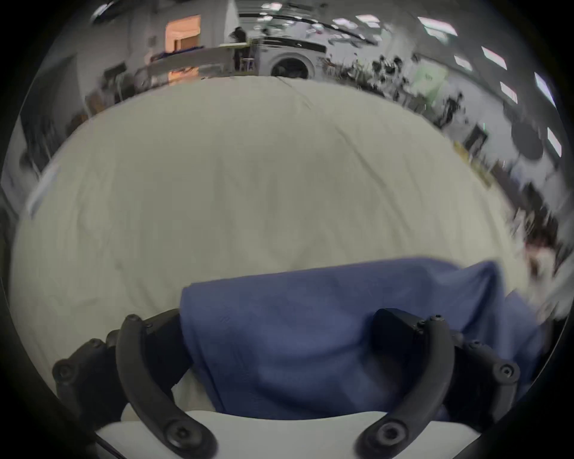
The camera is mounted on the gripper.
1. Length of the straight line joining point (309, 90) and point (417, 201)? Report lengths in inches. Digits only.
12.5
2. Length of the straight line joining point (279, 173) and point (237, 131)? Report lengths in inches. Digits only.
3.1
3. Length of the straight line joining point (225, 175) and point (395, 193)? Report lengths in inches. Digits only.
6.4
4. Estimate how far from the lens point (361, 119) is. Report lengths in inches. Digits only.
9.5
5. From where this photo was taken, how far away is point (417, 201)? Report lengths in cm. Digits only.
15.2
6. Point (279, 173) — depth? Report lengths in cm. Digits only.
13.1
